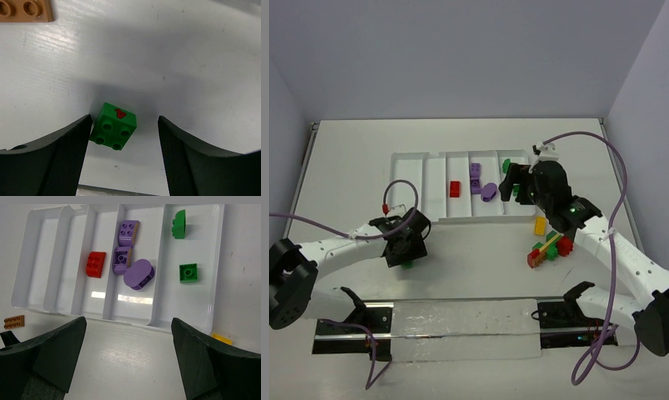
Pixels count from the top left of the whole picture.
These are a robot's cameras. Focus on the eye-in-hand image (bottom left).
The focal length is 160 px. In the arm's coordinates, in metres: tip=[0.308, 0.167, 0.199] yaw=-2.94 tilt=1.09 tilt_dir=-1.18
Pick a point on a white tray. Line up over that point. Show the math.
White tray: pixel (37, 265)
Going straight down, the gripper lands at: (163, 325)
Error right in the image ≈ -0.347 m
Error up in the image ≈ 0.170 m
Image right, in the arm's axes = (cos(yaw), sin(yaw)) = (cos(-2.94), sin(-2.94)) = (-0.980, -0.200)
Image up, in the arm's axes = (-sin(yaw), cos(yaw)) = (0.200, -0.980)
Move = error right × image right + error up × image up = -0.347 × (-0.980, -0.200) + 0.170 × (0.200, -0.980) = (0.374, -0.097) m
Target = tip + move = (0.308, 0.167) + (0.374, -0.097) = (0.682, 0.070) m
Distance to move = √(0.374² + (-0.097)²) = 0.386 m
Lined up already (within 0.02 m)? 0.386 ≥ 0.02, so no
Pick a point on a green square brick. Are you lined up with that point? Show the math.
Green square brick: pixel (189, 272)
Going straight down, the gripper lands at: (163, 325)
Error right in the image ≈ 0.055 m
Error up in the image ≈ 0.098 m
Image right, in the arm's axes = (cos(yaw), sin(yaw)) = (cos(-2.94), sin(-2.94)) = (-0.980, -0.200)
Image up, in the arm's axes = (-sin(yaw), cos(yaw)) = (0.200, -0.980)
Move = error right × image right + error up × image up = 0.055 × (-0.980, -0.200) + 0.098 × (0.200, -0.980) = (-0.034, -0.107) m
Target = tip + move = (0.308, 0.167) + (-0.034, -0.107) = (0.274, 0.060) m
Distance to move = √((-0.034)² + (-0.107)²) = 0.112 m
Lined up (within 0.02 m)? 0.112 ≥ 0.02, so no
